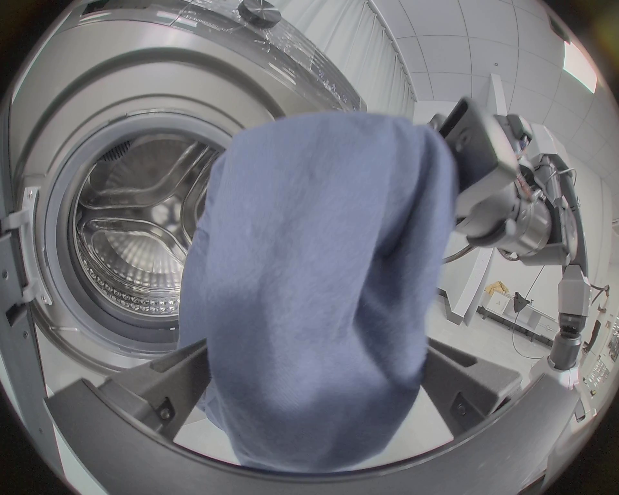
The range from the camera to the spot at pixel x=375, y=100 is 45 in.
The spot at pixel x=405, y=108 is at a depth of 66 in.
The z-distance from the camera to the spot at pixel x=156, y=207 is 13 in.
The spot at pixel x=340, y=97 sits 9 in from the camera.
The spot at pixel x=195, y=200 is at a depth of 15 in.
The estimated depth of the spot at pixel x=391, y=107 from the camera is 55 in.
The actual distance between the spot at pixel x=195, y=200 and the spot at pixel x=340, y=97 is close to 16 in.
